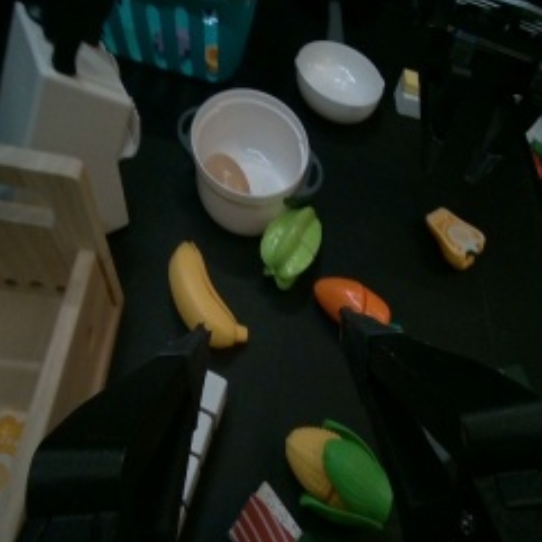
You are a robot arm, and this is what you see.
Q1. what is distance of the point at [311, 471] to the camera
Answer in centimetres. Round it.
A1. 24 centimetres

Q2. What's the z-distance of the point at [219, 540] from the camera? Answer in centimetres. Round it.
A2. 23 centimetres

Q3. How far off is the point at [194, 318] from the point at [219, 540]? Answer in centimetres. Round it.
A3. 12 centimetres

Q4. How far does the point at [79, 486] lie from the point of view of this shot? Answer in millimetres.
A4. 68 millimetres

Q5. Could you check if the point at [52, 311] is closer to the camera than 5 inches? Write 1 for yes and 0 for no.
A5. 0

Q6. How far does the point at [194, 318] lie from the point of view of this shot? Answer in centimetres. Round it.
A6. 28 centimetres

